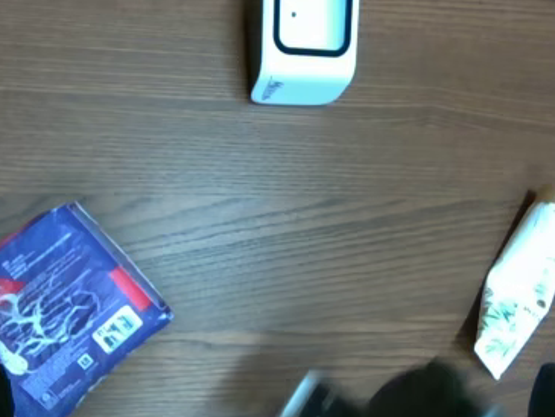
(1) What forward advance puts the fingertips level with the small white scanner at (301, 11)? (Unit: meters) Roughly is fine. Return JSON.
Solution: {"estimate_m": 0.38}
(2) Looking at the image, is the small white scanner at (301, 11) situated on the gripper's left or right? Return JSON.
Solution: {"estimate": "right"}
